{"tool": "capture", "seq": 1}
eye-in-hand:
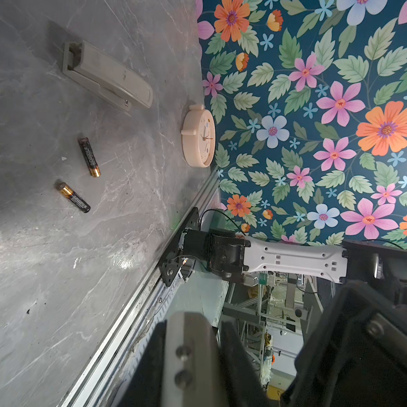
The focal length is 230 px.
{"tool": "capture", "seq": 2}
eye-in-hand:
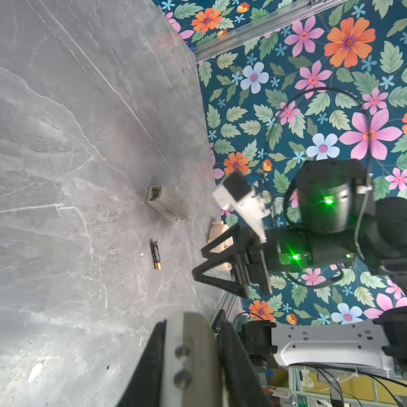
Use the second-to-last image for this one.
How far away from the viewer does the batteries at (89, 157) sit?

The batteries at (89, 157) sits about 26.6 centimetres away.

